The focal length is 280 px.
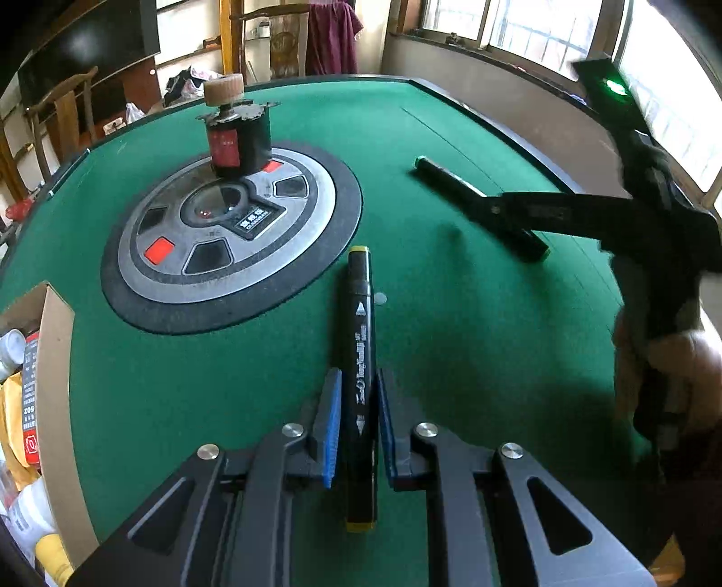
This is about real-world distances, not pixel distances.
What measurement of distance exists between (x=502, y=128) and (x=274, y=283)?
455mm

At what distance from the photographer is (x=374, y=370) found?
12.1 centimetres

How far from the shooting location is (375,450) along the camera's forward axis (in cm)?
10.2

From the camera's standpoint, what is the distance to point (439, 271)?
170 millimetres

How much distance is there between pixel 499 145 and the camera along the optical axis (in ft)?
1.043

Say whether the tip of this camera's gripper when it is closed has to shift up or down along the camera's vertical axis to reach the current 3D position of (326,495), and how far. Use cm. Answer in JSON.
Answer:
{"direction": "down", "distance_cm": 4.8}

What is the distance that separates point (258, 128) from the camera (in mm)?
184

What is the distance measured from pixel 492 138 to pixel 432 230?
10.88 inches

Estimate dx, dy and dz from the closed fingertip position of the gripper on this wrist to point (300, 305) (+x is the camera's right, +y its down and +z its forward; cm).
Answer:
(-3.2, -3.4, 1.8)

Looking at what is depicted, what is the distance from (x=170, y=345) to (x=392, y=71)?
6.652ft

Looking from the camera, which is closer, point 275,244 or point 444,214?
point 275,244

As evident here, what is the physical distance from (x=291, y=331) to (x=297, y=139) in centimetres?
22.8

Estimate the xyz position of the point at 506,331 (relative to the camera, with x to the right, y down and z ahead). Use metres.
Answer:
(0.089, 0.017, 0.151)

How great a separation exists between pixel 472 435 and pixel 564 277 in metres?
0.157

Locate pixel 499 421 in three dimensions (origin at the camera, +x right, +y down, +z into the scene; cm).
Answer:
(7.2, 6.1, 12.2)

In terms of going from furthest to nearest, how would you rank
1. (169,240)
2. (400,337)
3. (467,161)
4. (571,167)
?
(571,167) > (467,161) > (169,240) > (400,337)

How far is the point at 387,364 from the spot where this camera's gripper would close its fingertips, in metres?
0.015

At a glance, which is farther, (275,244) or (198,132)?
(198,132)

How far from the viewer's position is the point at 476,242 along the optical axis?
19.0 cm

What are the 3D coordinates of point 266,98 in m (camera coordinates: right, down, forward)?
(-0.159, -0.348, 0.355)

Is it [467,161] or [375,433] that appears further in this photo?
[467,161]

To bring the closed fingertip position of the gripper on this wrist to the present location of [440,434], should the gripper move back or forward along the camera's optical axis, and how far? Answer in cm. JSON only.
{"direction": "back", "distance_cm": 5.8}

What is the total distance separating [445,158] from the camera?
0.260 m

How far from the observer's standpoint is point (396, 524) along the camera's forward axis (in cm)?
9.3

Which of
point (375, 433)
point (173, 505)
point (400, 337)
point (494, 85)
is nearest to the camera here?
point (173, 505)

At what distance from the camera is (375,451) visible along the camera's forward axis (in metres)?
0.102

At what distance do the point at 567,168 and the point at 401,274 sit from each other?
109.1 cm
